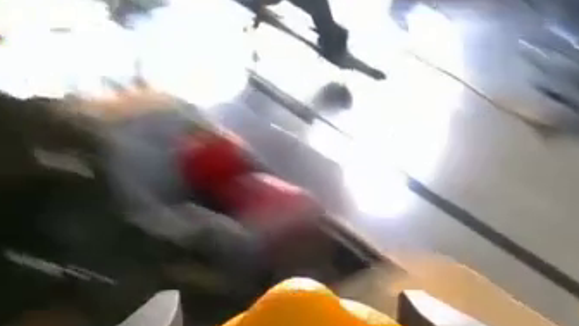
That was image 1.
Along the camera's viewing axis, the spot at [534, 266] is 1.9m out.
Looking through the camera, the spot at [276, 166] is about 0.5m away.
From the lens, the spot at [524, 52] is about 3.8m away.
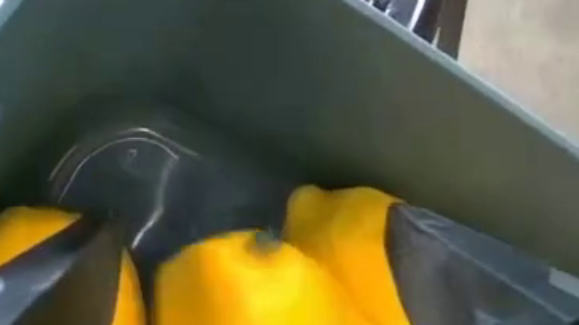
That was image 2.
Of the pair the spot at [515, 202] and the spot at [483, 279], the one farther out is the spot at [515, 202].
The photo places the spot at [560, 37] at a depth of 1.6m.
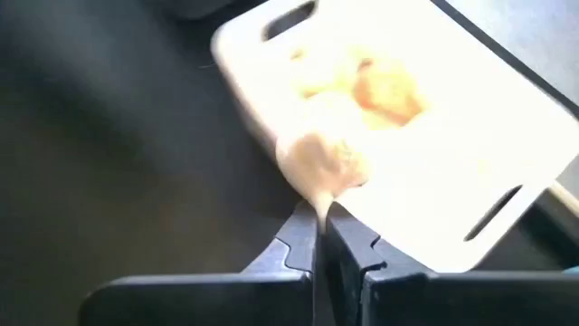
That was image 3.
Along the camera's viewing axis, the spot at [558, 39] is 0.3m out.
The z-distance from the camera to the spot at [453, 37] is 0.2m.
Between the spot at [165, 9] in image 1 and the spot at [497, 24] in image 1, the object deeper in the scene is the spot at [497, 24] in image 1.
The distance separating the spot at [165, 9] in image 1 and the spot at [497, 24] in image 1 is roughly 2.4m.
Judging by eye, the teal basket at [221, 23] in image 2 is 0.1m from the camera.
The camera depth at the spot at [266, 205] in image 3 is 0.2m.
